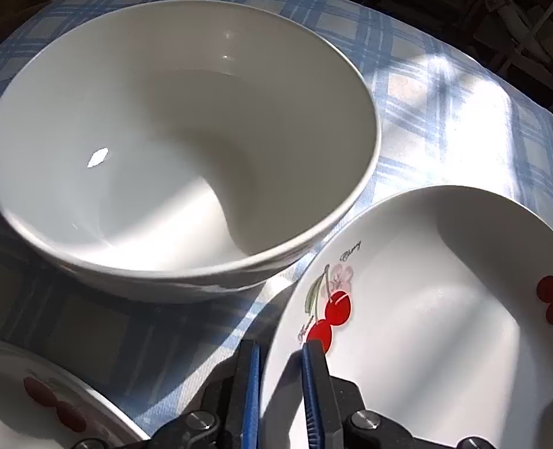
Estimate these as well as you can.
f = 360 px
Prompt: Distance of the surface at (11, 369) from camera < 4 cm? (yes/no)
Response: no

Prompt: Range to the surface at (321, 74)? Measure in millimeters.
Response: Roughly 139 mm from the viewpoint.

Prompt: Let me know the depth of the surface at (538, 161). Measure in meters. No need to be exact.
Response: Depth: 0.22 m.

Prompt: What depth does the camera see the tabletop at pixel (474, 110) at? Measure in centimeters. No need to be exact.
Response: Its depth is about 23 cm.

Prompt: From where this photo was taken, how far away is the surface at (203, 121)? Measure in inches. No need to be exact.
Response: Looks like 7 in.

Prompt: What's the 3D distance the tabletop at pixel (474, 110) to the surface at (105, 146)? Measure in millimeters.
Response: About 239 mm.

